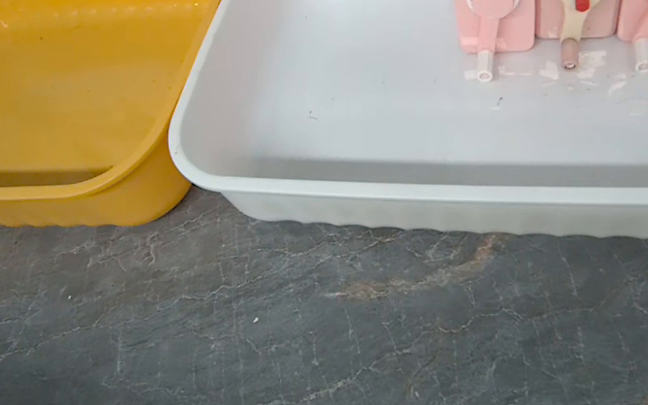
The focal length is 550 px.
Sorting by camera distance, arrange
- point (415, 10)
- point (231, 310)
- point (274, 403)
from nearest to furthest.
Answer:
point (274, 403), point (231, 310), point (415, 10)

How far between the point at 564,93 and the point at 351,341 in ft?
0.673

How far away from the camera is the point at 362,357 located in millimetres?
317

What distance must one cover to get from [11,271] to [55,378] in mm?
95

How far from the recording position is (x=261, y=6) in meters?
0.418

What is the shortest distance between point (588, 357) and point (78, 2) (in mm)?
524

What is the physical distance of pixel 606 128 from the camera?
1.079ft

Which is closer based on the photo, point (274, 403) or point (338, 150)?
point (274, 403)

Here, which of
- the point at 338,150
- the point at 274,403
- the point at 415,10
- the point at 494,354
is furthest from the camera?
the point at 415,10

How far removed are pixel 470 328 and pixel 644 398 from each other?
0.091 metres

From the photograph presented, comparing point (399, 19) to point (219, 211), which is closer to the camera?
point (219, 211)

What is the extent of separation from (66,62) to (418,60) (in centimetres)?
33.1

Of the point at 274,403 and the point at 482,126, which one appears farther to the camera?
the point at 482,126

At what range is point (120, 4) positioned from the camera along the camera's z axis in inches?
21.03

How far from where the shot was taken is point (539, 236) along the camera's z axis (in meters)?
0.315

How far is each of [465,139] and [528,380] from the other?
147mm

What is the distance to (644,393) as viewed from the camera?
262mm

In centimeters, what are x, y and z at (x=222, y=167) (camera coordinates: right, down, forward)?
(-6.2, -2.3, 36.6)

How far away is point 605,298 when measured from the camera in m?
0.287

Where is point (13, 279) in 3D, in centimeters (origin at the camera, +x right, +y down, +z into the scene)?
(-21.1, 4.7, 42.5)

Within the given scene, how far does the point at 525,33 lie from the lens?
0.359 m

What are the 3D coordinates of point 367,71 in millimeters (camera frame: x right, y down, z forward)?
(35, -95, 414)

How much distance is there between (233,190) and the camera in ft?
1.016
